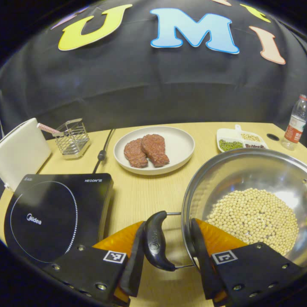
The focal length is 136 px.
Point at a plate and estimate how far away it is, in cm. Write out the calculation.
Position in the image: (179, 147)
Edges: (113, 150), (193, 150)
Apparent size = 193 − 113 = 80 px
True size ≈ 22.3 cm
Depth = focal length × true size / apparent size = 136 × 22.3 / 80 = 37.9 cm
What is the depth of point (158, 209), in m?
0.24
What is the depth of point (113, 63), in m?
0.37
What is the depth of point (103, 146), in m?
0.43
